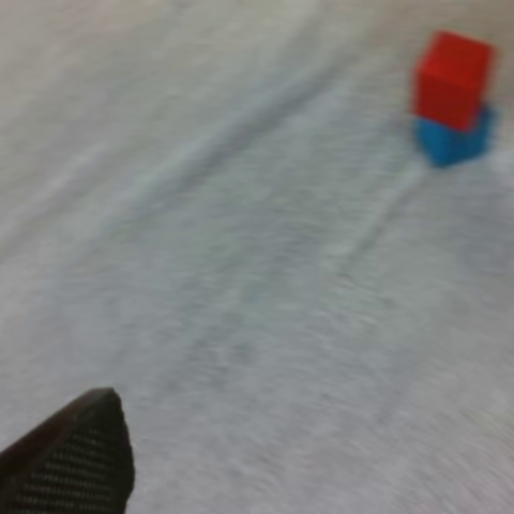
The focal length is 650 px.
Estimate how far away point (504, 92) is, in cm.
47.5
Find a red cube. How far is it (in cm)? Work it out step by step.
Pixel: (453, 72)
Edges: (438, 121), (464, 37)
Span in the image = sqrt((464 - 438)**2 + (121 - 37)**2) = 88 px
Physical span ~ 5.1 cm
Distance from the camera = focal length * physical span / span in the image = 650 * 5.1 / 88 = 37.7 cm
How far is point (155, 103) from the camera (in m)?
0.452
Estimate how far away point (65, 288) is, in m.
0.369
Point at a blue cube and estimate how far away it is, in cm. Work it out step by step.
Pixel: (449, 147)
Edges: (420, 144), (491, 130)
Span in the image = sqrt((491 - 420)**2 + (144 - 130)**2) = 72 px
Physical span ~ 4.6 cm
Distance from the camera = focal length * physical span / span in the image = 650 * 4.6 / 72 = 41.5 cm
